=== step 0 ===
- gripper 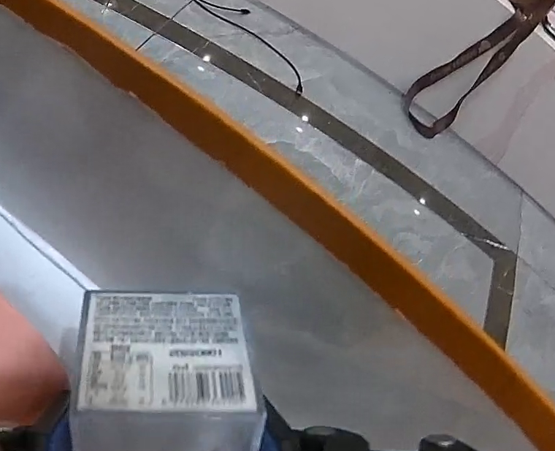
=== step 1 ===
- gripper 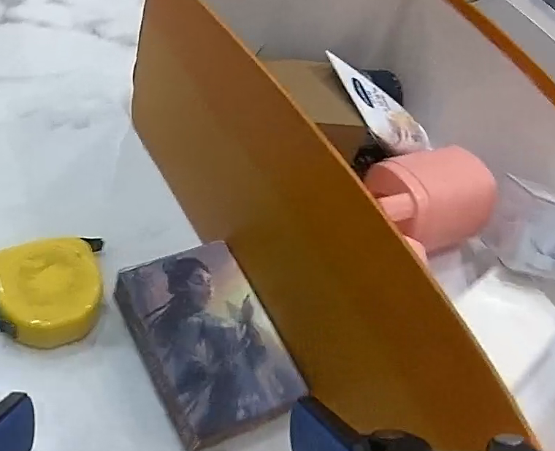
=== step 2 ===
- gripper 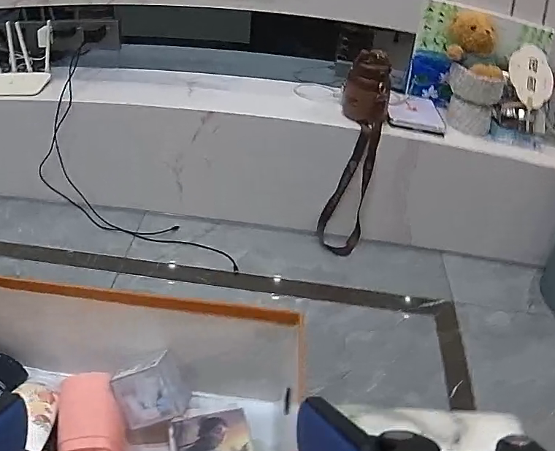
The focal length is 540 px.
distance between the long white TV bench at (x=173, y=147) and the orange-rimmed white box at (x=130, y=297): 93.0cm
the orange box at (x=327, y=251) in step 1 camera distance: 20.0cm
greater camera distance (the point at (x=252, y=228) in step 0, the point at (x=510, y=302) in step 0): The point at (x=510, y=302) in step 0
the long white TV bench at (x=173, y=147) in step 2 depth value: 128.4cm
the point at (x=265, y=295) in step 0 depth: 14.4cm
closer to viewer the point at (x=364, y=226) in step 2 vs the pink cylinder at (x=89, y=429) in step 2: The pink cylinder at (x=89, y=429) in step 2
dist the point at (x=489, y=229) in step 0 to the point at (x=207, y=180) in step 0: 96.8cm
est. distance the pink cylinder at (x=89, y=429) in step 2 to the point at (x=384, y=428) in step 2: 25.6cm
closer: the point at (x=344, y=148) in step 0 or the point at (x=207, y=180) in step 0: The point at (x=207, y=180) in step 0
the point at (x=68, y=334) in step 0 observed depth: 18.7cm
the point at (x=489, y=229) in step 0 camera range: 99.6cm
